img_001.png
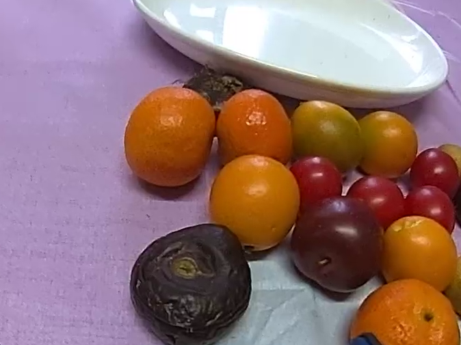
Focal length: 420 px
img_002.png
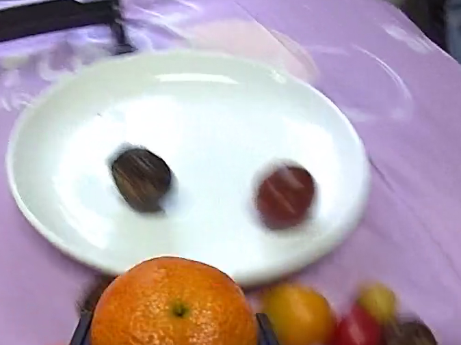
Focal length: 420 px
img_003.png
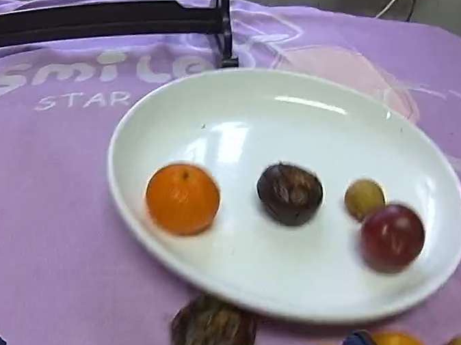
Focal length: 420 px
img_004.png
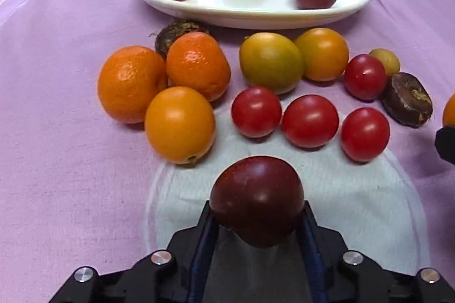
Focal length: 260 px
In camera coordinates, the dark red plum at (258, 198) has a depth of 96 millimetres.
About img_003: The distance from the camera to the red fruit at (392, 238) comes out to 218 millimetres.
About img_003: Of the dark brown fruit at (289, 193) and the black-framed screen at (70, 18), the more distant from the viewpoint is the black-framed screen.
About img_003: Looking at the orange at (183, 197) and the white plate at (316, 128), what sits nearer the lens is the orange.
